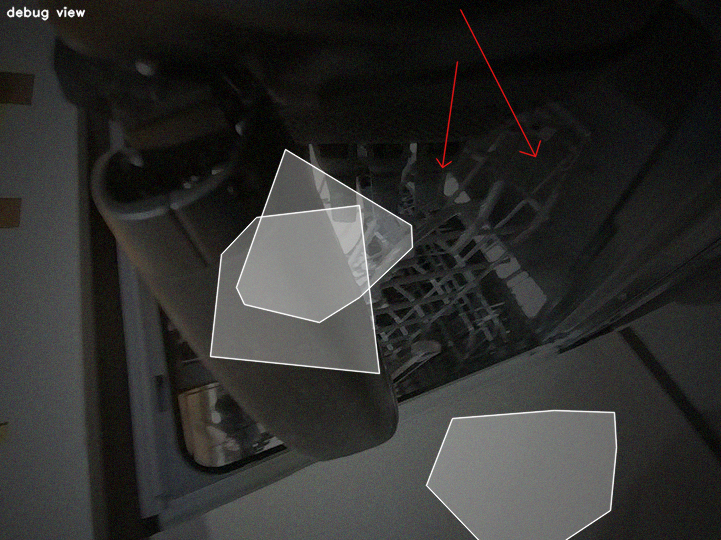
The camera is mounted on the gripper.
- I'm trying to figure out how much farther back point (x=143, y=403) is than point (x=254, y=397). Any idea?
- 212 millimeters
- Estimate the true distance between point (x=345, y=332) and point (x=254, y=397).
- 24 millimeters
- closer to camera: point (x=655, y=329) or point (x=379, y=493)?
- point (x=379, y=493)
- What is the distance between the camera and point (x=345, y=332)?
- 69 millimeters
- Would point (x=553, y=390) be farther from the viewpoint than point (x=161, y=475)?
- yes
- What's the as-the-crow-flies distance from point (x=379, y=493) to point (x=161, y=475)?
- 188 millimeters
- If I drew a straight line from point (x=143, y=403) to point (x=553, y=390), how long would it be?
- 557 millimeters
